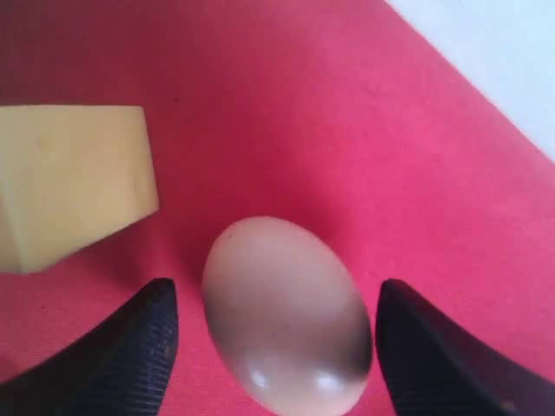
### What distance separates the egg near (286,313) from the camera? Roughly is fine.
10 cm

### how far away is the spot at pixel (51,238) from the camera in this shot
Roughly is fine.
9 cm

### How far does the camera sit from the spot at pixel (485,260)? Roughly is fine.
13 cm

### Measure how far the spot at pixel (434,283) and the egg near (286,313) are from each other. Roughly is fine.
6 cm

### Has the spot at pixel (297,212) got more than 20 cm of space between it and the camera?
nope

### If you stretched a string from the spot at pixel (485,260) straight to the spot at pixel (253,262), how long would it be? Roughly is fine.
7 cm

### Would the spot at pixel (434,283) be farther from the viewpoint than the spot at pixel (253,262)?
yep

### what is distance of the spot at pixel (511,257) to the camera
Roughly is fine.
13 cm

